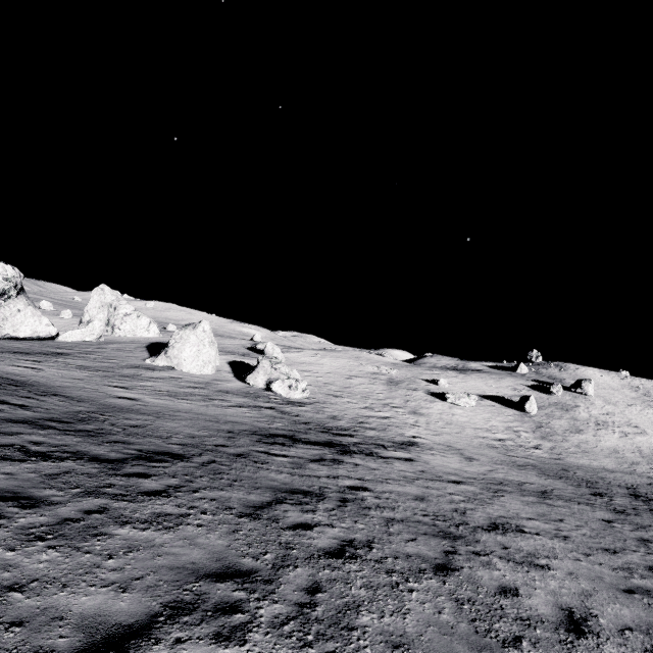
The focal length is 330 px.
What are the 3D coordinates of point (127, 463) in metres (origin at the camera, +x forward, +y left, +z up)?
(8.39, 5.13, -3.53)

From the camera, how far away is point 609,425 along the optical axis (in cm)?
3766

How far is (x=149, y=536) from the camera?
18.0 feet

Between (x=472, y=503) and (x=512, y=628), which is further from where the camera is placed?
(x=472, y=503)

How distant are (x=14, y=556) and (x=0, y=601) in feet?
2.92

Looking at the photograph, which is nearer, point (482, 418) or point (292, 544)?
point (292, 544)

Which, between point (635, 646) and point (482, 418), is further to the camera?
point (482, 418)

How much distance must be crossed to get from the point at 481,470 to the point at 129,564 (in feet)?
55.9

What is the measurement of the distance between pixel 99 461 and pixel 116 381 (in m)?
13.8

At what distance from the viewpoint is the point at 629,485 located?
21.1m

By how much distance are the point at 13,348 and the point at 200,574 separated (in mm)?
29839

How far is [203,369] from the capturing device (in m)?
28.1

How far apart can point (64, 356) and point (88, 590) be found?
88.6 feet

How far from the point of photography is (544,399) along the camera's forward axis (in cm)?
4500

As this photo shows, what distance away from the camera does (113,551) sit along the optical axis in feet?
16.1

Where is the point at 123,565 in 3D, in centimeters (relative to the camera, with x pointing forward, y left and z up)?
(465, 288, -341)

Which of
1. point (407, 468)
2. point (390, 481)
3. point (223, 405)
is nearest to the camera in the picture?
point (390, 481)

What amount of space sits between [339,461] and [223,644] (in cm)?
966

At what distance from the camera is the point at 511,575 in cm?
683

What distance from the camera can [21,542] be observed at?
4.67 m

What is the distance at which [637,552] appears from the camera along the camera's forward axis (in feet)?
31.8

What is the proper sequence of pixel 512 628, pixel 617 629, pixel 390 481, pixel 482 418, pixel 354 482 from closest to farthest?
pixel 512 628 → pixel 617 629 → pixel 354 482 → pixel 390 481 → pixel 482 418

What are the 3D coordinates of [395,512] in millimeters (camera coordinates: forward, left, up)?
(9008, -1900, -5137)
